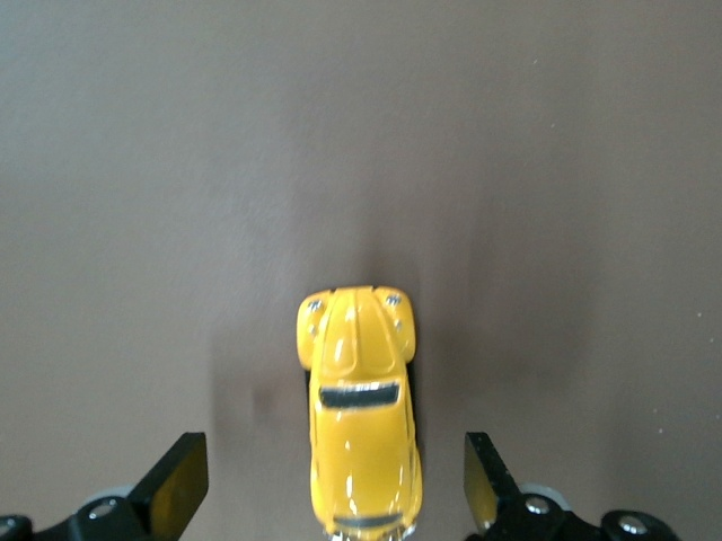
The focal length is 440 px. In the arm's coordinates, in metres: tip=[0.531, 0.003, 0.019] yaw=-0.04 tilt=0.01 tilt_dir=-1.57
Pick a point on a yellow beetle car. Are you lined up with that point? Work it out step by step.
Yellow beetle car: at (354, 331)
Spot straight below the gripper: (337, 440)
Gap right in the picture ≈ 0.007 m
Gap up in the picture ≈ 0.040 m
Picture right, in the arm's axes = (cos(yaw), sin(yaw)) = (cos(-0.04), sin(-0.04)) = (0.999, -0.040)
Picture up, in the arm's axes = (-sin(yaw), cos(yaw)) = (0.040, 0.999)
Move = gap right × picture right + gap up × picture up = 0.007 × (0.999, -0.040) + 0.040 × (0.040, 0.999) = (0.009, 0.040) m
Target = tip + move = (0.531, 0.003) + (0.009, 0.040) = (0.540, 0.043) m
Length of the move = √(0.009² + 0.040²) = 0.041 m
Lined up (within 0.02 m)? 0.041 ≥ 0.02, so no
